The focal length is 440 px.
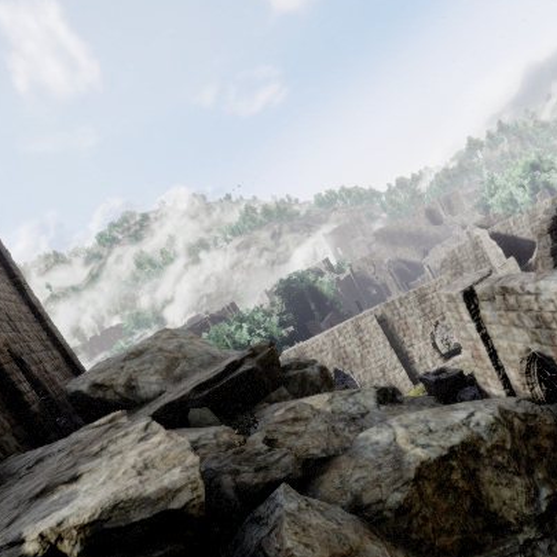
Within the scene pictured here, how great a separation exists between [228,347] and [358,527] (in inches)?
1437

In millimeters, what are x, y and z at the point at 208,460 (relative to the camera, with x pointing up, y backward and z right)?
(-3463, -8346, -1293)

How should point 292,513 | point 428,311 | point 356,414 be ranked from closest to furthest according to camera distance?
point 292,513, point 356,414, point 428,311

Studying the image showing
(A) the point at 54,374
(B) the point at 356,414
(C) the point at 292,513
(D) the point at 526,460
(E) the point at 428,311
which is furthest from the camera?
(E) the point at 428,311

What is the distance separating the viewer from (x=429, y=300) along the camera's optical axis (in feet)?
96.1

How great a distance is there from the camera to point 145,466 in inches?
240

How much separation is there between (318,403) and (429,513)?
5539mm

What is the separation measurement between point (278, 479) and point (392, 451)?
202 centimetres

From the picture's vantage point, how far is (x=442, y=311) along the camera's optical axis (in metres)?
29.2

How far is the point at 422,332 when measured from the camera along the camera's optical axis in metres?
29.8

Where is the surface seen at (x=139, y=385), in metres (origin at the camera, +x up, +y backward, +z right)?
(-3.54, -14.81, -4.40)

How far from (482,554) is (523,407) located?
9.93 feet

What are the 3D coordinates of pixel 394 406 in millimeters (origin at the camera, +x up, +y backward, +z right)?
(-3207, -10436, 2882)

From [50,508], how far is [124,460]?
3.37 ft

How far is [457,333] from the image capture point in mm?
13248

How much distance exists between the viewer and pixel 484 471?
20.8 ft

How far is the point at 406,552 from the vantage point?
17.4 ft

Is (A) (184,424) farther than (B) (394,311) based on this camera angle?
No

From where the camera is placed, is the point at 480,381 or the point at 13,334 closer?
the point at 480,381

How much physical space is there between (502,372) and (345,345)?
19.8 m

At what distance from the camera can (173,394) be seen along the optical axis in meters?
13.9

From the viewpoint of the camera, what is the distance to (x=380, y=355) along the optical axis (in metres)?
30.8

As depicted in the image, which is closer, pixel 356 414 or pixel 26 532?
pixel 26 532
